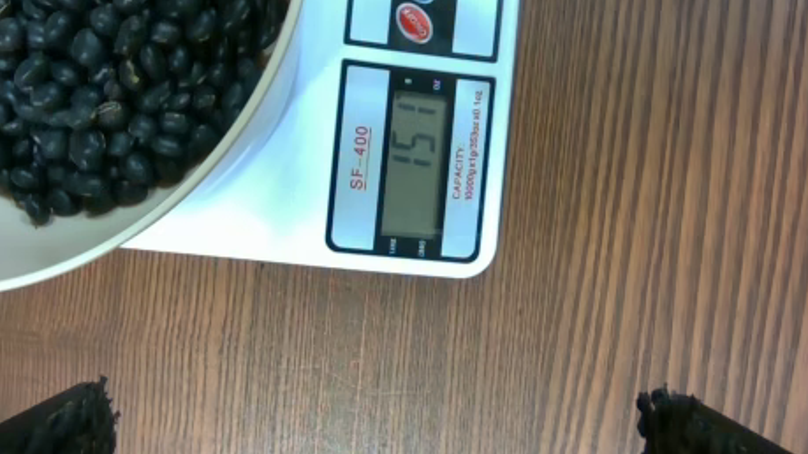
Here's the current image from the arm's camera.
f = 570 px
For a student exercise: find the displacement, in the gripper frame, from the fingertips to the display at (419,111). Use a full sentence.
Getting the fingertips onto the display requires moving 10 mm right, 16 mm up and 128 mm forward.

How much farther forward along the gripper's pointing direction is the scale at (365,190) than the fingertips? Use a full sentence.
The scale lies ahead of the gripper tips, along the gripper axis, by 115 mm.

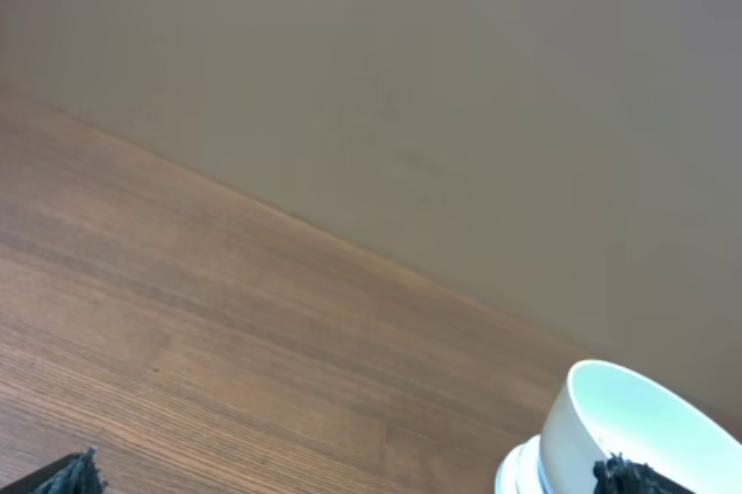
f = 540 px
How much farther forward along the gripper's pointing direction is the bowl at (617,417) than the fingertips? Use a full sentence.
The bowl lies ahead of the gripper tips, along the gripper axis, by 244 mm.

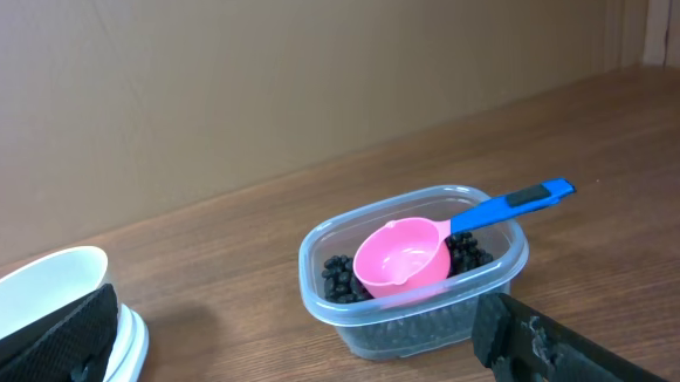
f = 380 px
How much farther forward along the gripper's pointing direction is the pink scoop at (403,258) than the fingertips? Use a full sentence.
The pink scoop at (403,258) lies ahead of the gripper tips, along the gripper axis, by 181 mm.

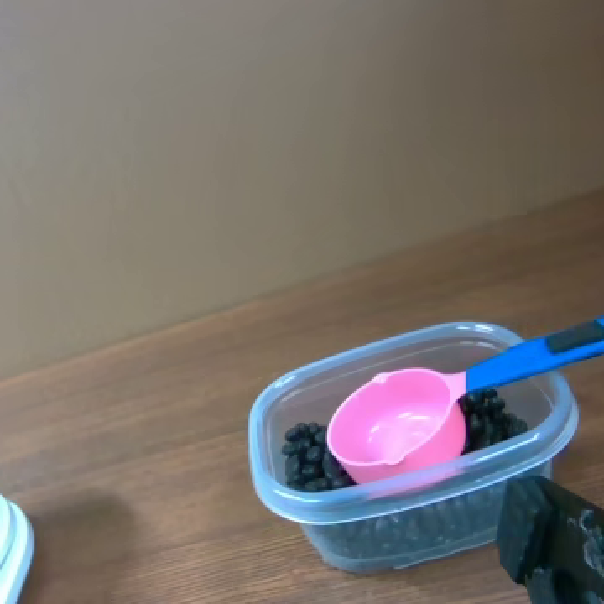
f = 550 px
How much farther forward along the gripper's pointing direction is the pink scoop at (398,426) than the fingertips? Use a full sentence.
The pink scoop at (398,426) lies ahead of the gripper tips, along the gripper axis, by 179 mm.

